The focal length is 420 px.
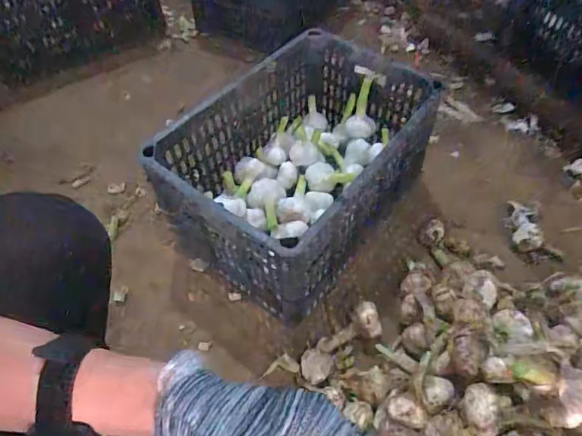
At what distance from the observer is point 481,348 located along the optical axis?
520 mm

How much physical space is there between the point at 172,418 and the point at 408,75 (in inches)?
27.69

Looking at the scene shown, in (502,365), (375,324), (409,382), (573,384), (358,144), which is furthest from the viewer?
(358,144)

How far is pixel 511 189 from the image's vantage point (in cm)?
98.1

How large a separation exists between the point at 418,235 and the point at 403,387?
301 millimetres

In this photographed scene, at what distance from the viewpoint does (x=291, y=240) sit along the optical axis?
1.745 ft

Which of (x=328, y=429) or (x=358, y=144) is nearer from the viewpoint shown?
(x=328, y=429)

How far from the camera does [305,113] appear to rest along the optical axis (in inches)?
37.60

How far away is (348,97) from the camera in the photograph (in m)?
0.872

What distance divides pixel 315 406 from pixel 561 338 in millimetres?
478

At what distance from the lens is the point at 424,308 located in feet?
2.088

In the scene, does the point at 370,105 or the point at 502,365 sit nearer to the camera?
the point at 502,365

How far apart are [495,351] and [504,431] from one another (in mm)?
90

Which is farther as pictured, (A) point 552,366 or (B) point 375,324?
(B) point 375,324

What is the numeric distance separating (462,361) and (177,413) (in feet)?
1.357

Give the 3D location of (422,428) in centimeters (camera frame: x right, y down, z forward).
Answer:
(16.8, 27.0, 53.0)

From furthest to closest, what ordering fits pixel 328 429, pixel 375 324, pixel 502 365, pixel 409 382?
pixel 375 324, pixel 409 382, pixel 502 365, pixel 328 429

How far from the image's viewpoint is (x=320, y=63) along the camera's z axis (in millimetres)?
842

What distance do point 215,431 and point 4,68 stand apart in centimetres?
145.4

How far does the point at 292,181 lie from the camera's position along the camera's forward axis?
0.822m

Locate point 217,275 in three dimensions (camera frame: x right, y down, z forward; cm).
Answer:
(-12.8, 10.2, 75.5)

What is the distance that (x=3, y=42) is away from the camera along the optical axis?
49.07 inches

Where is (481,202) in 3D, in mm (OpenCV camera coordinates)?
(493, -41, 1060)
